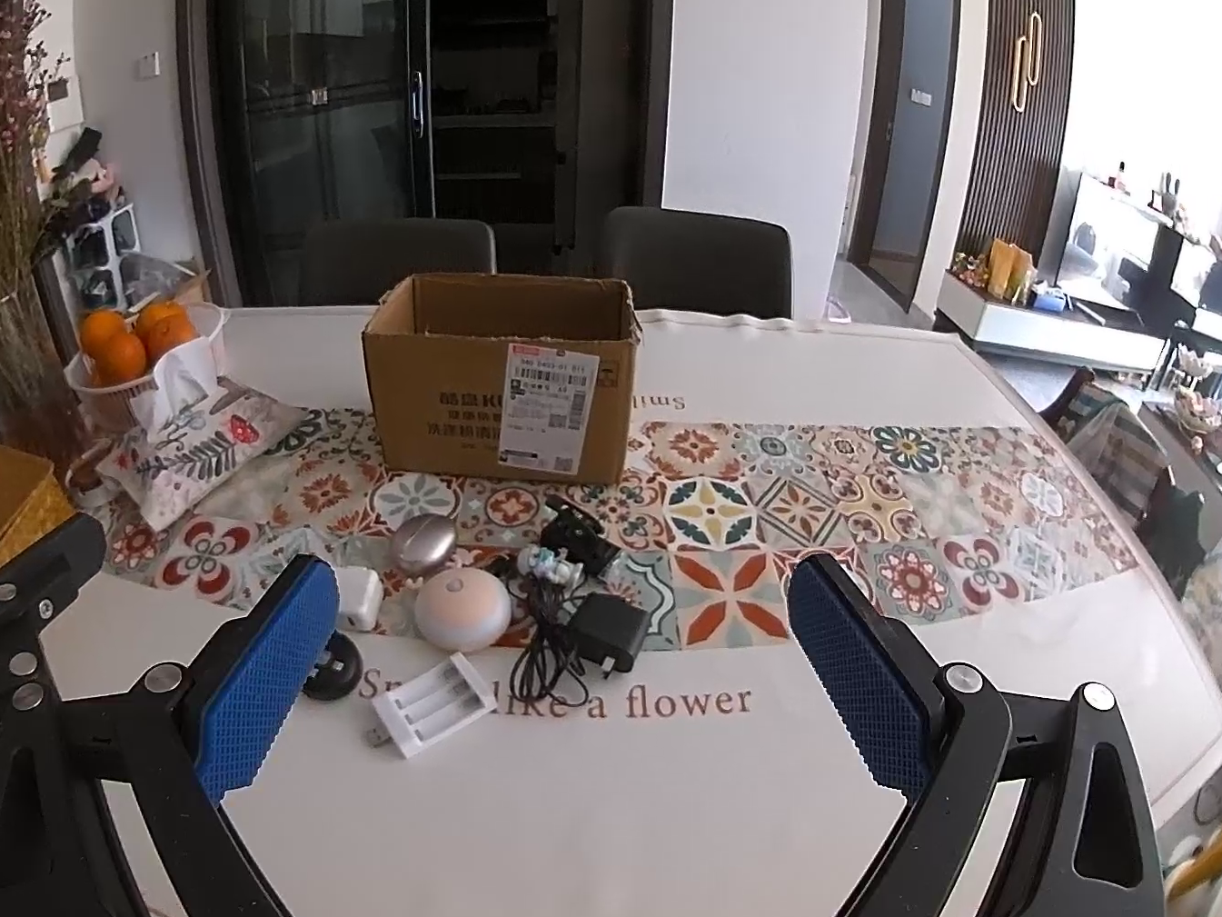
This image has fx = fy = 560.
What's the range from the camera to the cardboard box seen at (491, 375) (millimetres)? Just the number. 471
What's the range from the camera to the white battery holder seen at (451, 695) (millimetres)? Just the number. 342
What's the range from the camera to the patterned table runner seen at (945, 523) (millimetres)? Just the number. 478
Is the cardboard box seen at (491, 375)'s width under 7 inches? Nope
